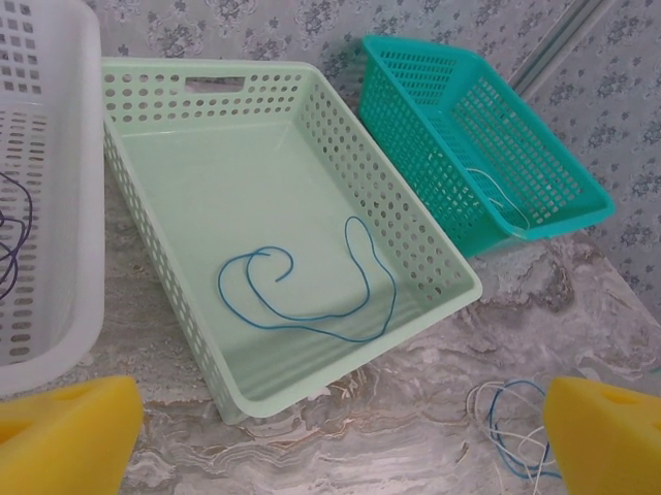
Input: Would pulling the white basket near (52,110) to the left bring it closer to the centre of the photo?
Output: no
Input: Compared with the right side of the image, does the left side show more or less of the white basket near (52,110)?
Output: more
